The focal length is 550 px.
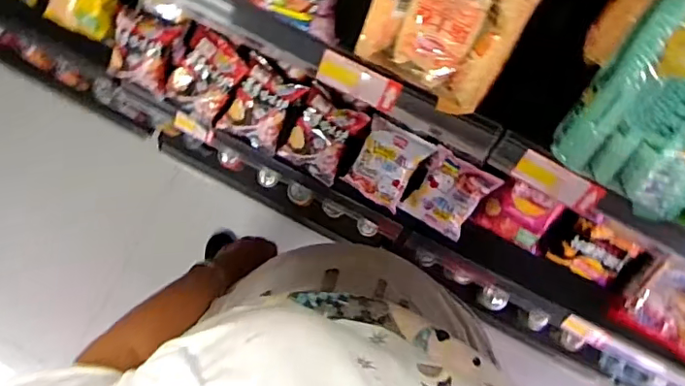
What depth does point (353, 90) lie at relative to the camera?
0.615 m

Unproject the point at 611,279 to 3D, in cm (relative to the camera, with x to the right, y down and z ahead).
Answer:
(53.1, 17.1, 109.1)

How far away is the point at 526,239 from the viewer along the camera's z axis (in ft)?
3.596

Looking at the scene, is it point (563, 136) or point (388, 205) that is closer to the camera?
point (563, 136)

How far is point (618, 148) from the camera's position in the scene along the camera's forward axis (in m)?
0.532

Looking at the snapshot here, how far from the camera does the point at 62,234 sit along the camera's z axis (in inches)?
68.90

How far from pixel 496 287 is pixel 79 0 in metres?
1.105

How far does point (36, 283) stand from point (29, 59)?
2.485 feet

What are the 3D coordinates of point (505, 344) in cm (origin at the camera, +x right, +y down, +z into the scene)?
(49.7, 46.4, 169.3)

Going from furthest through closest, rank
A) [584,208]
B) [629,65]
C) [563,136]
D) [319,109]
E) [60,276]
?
[60,276], [319,109], [584,208], [563,136], [629,65]

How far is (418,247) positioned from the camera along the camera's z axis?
1324mm

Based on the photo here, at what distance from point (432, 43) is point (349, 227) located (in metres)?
0.852

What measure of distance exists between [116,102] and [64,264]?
2.225 ft

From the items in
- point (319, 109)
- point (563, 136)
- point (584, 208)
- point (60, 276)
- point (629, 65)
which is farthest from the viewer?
point (60, 276)

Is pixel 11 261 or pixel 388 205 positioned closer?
pixel 388 205

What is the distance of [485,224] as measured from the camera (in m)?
1.117

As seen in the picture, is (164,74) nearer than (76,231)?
Yes

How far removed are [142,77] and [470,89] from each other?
0.789 metres

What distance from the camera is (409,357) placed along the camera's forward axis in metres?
0.399

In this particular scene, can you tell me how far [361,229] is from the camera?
4.282ft

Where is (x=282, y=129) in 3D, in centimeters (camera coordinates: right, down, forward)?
(-12.1, -12.9, 112.5)

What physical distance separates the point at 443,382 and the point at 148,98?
0.988m

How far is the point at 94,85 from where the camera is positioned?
1.396m
